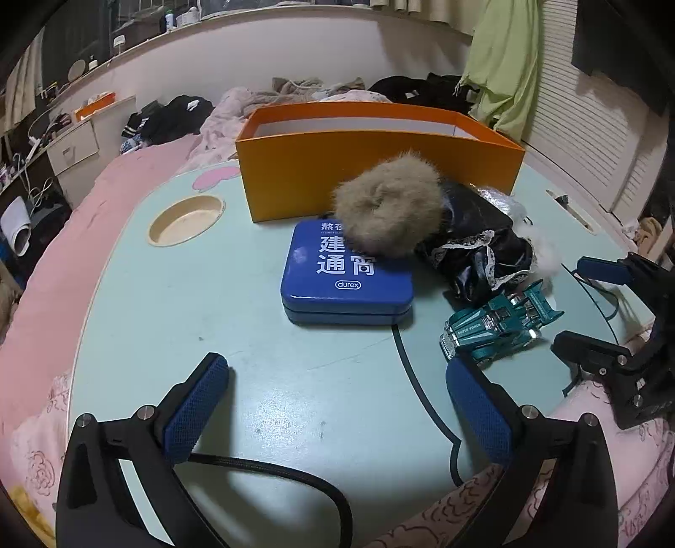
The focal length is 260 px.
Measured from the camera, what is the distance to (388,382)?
11.9 cm

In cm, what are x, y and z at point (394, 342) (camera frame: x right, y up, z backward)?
(3.1, -3.3, -13.5)

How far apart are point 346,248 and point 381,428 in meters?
0.10

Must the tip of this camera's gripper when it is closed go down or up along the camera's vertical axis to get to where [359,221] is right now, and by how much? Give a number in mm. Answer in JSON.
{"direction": "up", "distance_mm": 66}

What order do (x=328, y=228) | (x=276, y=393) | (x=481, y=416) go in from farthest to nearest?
(x=328, y=228)
(x=276, y=393)
(x=481, y=416)

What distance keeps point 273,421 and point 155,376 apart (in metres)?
0.06

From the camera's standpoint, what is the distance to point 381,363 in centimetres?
12.6

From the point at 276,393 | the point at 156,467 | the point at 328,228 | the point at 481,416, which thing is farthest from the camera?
the point at 328,228

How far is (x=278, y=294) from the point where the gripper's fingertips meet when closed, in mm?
46

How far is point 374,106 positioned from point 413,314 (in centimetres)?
22.2

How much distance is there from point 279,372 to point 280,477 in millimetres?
49

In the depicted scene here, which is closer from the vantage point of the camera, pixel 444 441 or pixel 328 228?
pixel 444 441

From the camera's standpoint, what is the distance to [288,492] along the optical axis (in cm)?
7.6

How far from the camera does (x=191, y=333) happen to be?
0.12 m

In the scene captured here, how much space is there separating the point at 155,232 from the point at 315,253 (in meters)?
0.14

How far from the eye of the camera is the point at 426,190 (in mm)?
118

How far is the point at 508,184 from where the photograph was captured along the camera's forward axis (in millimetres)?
198

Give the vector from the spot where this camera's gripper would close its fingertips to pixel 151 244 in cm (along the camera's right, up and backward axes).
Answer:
(-14.2, 6.4, -3.0)

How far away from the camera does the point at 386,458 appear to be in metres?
0.09

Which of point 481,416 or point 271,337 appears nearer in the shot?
point 481,416

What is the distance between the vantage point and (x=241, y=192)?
220 mm

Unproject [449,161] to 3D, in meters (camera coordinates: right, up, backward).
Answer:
(0.086, 0.093, -0.171)

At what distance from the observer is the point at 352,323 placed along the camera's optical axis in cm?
13.6

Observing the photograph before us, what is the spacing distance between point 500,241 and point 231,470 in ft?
0.57

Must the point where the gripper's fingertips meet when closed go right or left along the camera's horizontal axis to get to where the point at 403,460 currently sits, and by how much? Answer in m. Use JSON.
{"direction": "right", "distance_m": 0.029}

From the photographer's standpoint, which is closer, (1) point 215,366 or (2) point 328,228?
(1) point 215,366

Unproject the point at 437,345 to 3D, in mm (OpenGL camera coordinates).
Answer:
(56, -36, -137)
